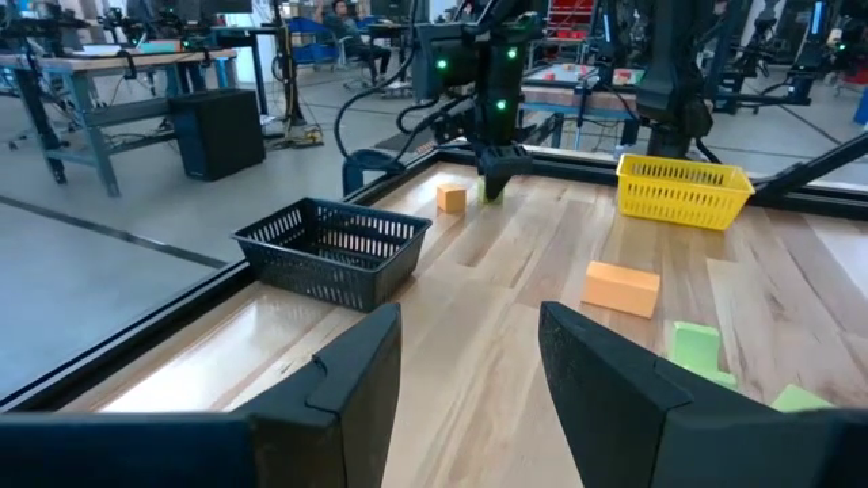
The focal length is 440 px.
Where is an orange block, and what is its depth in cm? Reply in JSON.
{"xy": [621, 289], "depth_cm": 38.2}
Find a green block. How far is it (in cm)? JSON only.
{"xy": [796, 400], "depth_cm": 28.0}
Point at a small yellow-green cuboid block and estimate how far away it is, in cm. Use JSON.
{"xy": [695, 350], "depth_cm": 31.5}
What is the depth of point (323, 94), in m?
5.442
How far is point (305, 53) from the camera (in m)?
5.172
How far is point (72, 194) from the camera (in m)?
3.357
